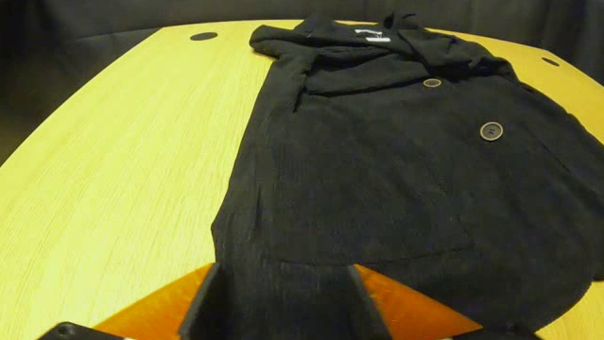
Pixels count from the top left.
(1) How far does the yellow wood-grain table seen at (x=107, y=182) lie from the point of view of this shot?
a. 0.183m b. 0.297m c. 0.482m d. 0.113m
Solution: a
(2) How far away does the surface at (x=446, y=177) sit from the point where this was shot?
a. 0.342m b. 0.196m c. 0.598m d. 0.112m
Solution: b
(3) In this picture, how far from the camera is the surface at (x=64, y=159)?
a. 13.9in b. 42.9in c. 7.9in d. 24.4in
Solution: c
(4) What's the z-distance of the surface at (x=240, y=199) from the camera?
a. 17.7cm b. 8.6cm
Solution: a
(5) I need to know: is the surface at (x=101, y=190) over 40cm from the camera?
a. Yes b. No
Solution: b
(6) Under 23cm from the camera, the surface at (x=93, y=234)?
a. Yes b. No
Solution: a
